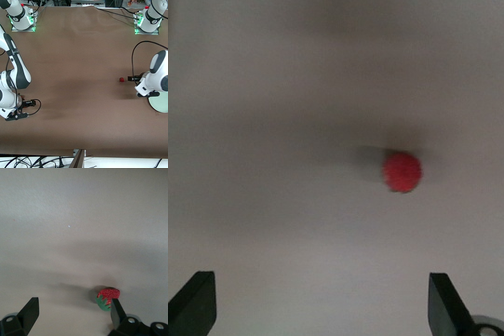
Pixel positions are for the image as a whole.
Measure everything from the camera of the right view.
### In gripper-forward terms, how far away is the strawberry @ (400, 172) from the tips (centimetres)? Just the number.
12

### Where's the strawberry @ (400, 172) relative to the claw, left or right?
right

